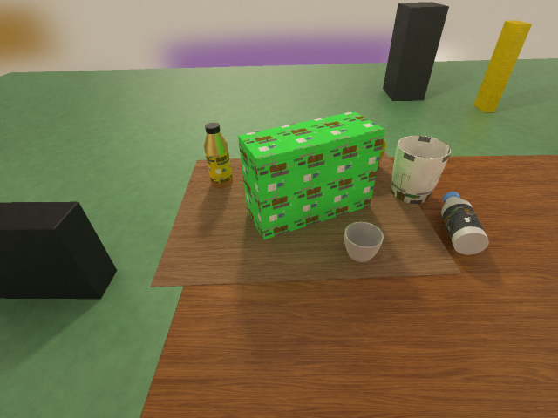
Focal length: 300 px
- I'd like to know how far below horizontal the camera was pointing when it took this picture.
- around 39 deg
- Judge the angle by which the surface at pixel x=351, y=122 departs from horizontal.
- around 0 deg
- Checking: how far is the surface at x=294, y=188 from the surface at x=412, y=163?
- around 0.241 m
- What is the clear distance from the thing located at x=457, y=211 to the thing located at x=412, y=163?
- around 0.024 m
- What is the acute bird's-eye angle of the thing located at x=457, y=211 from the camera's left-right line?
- around 80 deg
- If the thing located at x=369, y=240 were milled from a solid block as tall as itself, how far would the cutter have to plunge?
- around 0.043 m
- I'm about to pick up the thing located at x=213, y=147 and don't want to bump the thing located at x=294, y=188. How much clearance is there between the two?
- around 0.106 m
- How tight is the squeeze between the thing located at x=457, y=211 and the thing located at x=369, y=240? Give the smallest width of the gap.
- around 0.125 m
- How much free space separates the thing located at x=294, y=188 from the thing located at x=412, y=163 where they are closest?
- around 0.059 m
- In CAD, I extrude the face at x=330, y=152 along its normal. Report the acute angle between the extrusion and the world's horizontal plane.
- around 0 deg
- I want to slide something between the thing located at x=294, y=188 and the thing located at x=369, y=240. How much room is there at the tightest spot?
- around 0.070 m
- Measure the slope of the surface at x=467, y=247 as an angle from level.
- around 90 deg
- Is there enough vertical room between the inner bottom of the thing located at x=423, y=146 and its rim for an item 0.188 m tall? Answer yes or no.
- no
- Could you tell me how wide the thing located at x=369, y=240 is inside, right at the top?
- around 0.059 m
